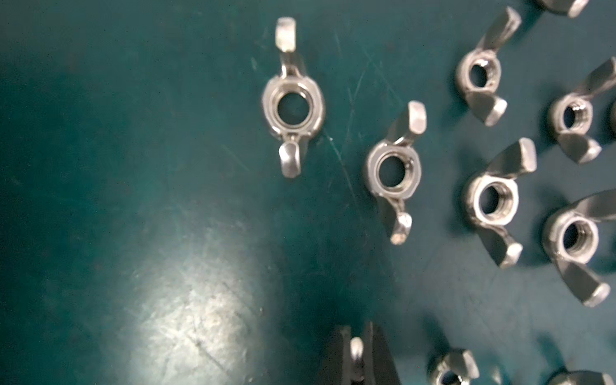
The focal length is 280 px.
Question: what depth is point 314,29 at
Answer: 0.094 m

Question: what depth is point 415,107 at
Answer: 0.080 m

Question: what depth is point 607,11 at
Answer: 0.097 m

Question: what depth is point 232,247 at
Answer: 0.099 m

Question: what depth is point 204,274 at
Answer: 0.099 m

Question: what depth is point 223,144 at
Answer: 0.096 m

